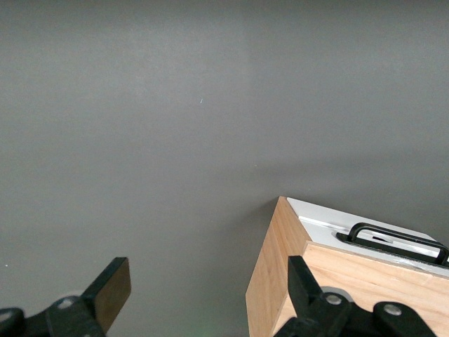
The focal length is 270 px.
* **the black handle left or right of hand:** right
* **the black handle depth estimate:** 43.0 centimetres
